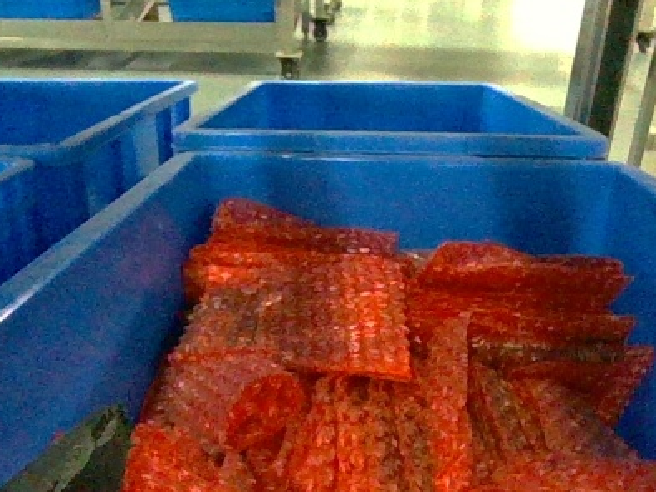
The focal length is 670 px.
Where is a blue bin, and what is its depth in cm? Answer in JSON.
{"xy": [281, 115], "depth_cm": 94.9}
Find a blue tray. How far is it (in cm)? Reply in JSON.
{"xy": [9, 376], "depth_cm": 25.3}
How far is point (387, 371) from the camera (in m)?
0.363
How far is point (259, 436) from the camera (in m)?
0.320
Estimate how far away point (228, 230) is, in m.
0.475
